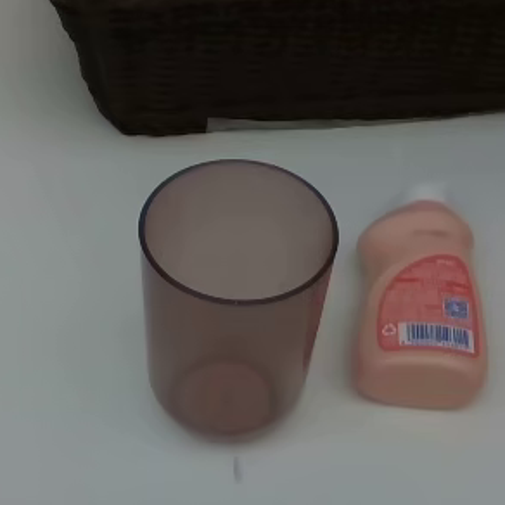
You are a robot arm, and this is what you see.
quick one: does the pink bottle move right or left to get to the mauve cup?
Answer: left
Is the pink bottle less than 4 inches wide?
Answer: yes
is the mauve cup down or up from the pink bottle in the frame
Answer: up
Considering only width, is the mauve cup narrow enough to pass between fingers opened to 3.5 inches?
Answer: yes
